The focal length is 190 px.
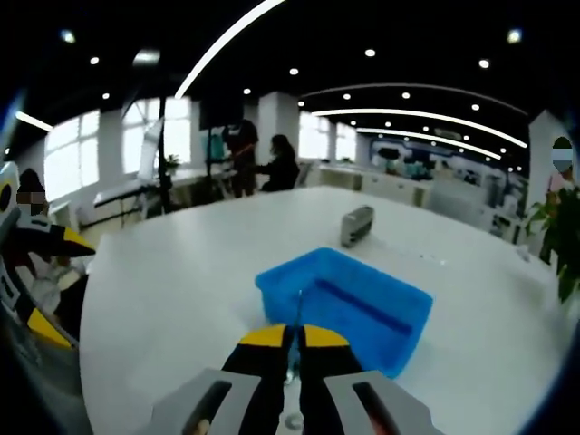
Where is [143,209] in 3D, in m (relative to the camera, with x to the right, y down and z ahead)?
(-1.590, -0.234, 1.601)

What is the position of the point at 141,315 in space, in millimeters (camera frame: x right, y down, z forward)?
(-200, 112, 179)

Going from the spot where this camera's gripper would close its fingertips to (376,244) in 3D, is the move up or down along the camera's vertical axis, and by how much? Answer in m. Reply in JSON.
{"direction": "up", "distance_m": 0.032}

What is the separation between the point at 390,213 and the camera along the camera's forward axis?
0.67 m

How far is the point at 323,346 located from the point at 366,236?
1.356ft

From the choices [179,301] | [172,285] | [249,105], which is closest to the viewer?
[179,301]

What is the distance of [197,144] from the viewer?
365.8cm

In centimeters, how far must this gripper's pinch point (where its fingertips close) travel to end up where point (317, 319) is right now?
10.1

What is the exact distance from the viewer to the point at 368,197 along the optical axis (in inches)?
36.94

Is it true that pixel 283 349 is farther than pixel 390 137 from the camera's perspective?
No

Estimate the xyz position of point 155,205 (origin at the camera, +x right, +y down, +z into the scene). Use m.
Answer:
(-1.458, -0.281, 1.662)

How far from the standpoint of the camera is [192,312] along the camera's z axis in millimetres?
207

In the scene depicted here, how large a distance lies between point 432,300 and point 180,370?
273mm

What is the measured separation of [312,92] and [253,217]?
13.833ft

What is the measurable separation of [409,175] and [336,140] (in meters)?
2.34

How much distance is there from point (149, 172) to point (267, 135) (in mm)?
3658

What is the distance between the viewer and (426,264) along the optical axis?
330mm

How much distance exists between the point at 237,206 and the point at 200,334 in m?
0.54

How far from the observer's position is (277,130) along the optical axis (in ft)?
11.66

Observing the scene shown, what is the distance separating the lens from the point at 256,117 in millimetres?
4093

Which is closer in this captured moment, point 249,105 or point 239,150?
point 239,150

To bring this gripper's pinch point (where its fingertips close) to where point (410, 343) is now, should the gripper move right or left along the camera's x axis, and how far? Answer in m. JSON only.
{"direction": "right", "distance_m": 0.095}

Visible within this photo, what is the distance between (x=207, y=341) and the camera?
17.1cm

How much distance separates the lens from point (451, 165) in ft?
11.19

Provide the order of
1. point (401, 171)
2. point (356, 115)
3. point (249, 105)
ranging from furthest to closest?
1. point (356, 115)
2. point (401, 171)
3. point (249, 105)

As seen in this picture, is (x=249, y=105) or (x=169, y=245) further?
(x=249, y=105)

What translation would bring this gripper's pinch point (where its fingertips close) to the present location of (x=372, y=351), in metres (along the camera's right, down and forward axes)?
(0.082, 0.067, 0.039)
